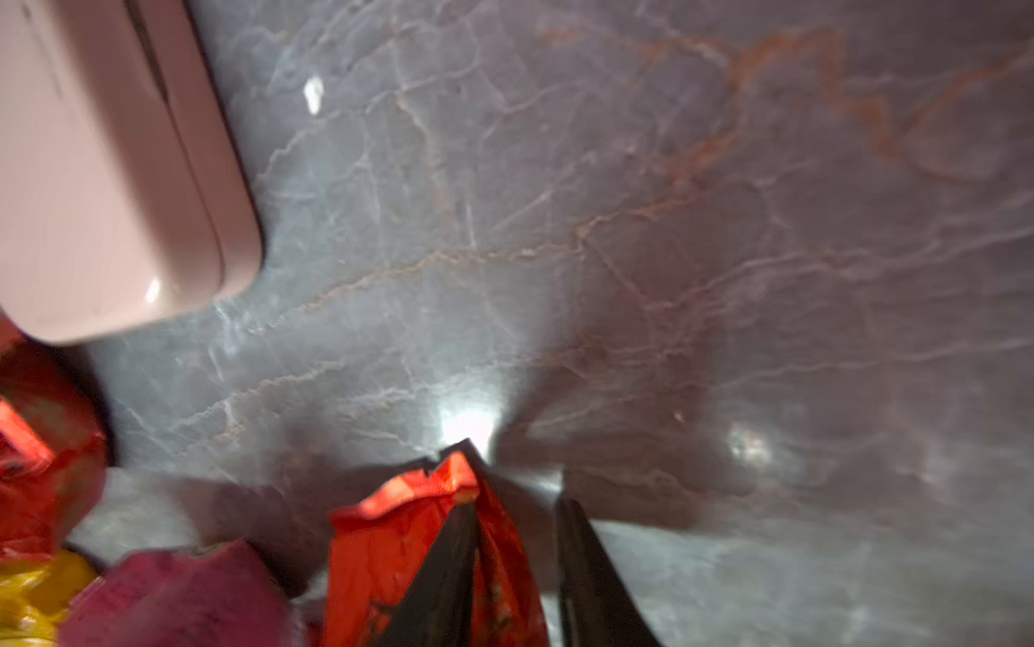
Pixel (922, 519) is 0 inches above the work surface.
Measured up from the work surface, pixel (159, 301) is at 1 inch.
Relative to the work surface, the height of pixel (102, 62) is 1 inch.
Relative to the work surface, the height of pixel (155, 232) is 1 inch.
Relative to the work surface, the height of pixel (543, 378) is 0 inches.
